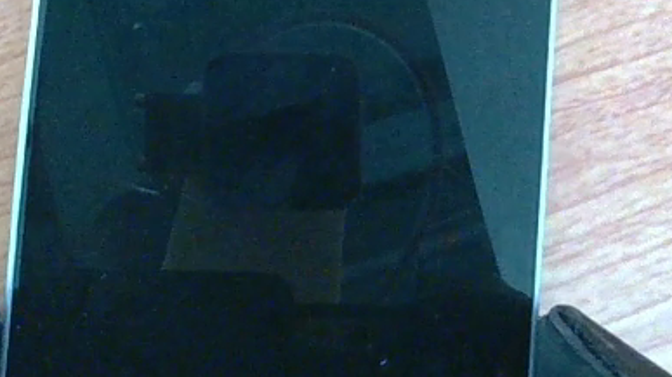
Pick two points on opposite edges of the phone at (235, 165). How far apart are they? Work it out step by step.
Actual size: about 7.1 cm
Edge pixels: (19, 152), (543, 185)
Size in pixels = sqrt((543 - 19)^2 + (185 - 152)^2) = 525 px
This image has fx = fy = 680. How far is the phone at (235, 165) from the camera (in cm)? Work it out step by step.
Depth = focal length * actual size / size in pixels = 680 * 7.1 / 525 = 9.2 cm
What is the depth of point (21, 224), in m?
0.090
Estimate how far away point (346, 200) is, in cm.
9.1
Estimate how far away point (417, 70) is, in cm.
9.2
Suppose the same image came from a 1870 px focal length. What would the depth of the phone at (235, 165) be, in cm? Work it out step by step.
Depth = focal length * actual size / size in pixels = 1870 * 7.1 / 525 = 25.3 cm
